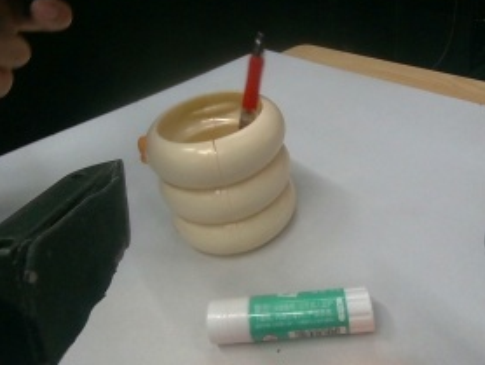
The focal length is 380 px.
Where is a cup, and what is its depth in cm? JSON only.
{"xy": [218, 163], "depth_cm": 23.9}
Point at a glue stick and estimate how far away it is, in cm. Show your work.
Location: (328, 311)
Edges: (206, 322), (371, 309)
Size in the image = √((371 - 206)² + (322 - 309)²) = 166 px
Actual size ≈ 9.5 cm
Distance = focal length × actual size / size in the image = 380 × 9.5 / 166 = 21.7 cm
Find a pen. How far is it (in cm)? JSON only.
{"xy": [252, 91], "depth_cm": 27.4}
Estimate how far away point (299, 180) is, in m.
0.354
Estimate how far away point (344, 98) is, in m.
0.478
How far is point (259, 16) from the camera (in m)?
1.278
